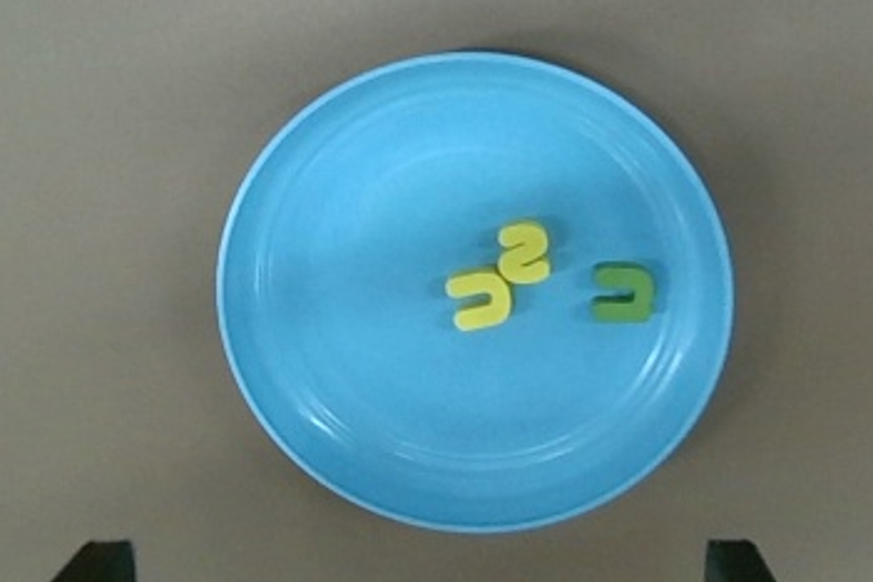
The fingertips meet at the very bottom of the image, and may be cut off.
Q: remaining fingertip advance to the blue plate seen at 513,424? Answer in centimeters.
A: 23.4 cm.
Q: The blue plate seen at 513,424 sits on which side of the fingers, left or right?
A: Right.
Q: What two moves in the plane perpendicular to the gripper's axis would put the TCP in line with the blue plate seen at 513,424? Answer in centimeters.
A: Right 2.2 cm; down 5.3 cm.
